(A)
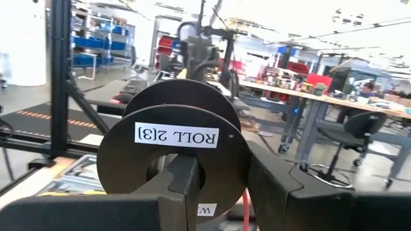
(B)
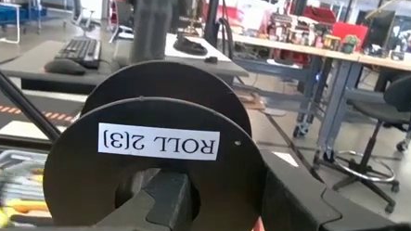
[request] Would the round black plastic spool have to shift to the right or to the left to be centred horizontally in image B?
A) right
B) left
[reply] A
